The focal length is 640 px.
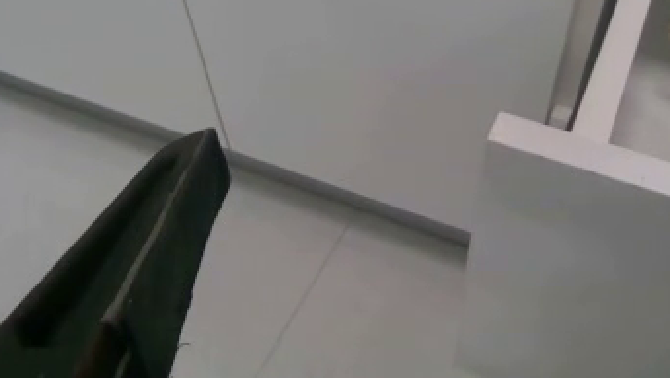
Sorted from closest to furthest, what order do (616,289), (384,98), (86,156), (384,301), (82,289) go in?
(82,289), (616,289), (384,98), (384,301), (86,156)

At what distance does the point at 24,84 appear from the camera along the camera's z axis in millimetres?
1006

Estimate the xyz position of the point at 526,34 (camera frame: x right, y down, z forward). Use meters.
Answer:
(0.145, -0.120, 0.477)

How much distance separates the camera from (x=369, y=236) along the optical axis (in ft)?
2.640

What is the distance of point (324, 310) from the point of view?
0.750 meters

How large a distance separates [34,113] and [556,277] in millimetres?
893

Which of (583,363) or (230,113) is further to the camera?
(230,113)

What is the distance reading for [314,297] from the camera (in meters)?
0.762

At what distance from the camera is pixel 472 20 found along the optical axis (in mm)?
492

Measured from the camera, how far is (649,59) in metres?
0.497

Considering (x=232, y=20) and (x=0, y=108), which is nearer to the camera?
(x=232, y=20)

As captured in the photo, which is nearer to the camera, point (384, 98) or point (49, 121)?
point (384, 98)

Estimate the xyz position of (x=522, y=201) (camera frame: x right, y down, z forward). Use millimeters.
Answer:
(74, 5, 250)

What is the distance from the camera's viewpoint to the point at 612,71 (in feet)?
0.972

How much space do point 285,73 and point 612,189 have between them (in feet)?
1.491

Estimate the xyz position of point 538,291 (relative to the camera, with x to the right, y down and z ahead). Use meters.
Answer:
(0.094, 0.048, 0.291)

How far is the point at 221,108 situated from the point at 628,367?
21.09 inches

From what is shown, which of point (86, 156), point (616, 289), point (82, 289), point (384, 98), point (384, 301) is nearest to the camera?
point (82, 289)

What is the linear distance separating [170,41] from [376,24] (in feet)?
0.830

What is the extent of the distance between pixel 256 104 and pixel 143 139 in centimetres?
30.4

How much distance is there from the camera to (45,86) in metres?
0.928

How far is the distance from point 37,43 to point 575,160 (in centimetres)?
75.0

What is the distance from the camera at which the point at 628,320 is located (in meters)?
0.279
